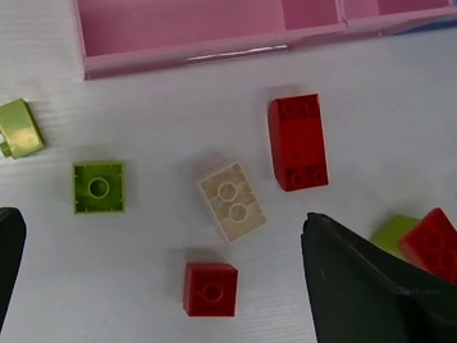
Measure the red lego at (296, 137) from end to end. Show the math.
Real size: about 6.1 cm
Edges: (292, 98), (302, 188)
Apparent size = sqrt((302 - 292)^2 + (188 - 98)^2) = 91 px
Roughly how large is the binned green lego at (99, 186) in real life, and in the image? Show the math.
Real size: about 3.1 cm
Edges: (73, 188), (123, 186)
Apparent size = sqrt((123 - 73)^2 + (188 - 186)^2) = 50 px
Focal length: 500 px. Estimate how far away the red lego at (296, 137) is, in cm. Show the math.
Distance = focal length * real size / apparent size = 500 * 6.1 / 91 = 33.5 cm
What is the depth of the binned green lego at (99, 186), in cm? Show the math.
Distance = focal length * real size / apparent size = 500 * 3.1 / 50 = 31.0 cm
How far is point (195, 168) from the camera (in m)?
0.347
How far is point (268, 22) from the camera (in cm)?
34.9
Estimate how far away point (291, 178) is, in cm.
34.0
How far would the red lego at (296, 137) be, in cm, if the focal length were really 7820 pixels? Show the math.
Distance = focal length * real size / apparent size = 7820 * 6.1 / 91 = 524.2 cm
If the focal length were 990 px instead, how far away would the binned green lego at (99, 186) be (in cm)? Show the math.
Distance = focal length * real size / apparent size = 990 * 3.1 / 50 = 61.4 cm
